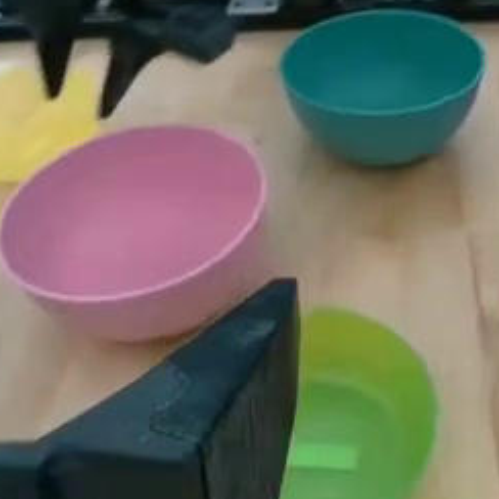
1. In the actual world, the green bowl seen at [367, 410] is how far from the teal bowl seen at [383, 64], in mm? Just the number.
293
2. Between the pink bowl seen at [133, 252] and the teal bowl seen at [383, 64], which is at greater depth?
teal bowl
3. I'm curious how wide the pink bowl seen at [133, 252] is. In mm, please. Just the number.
141
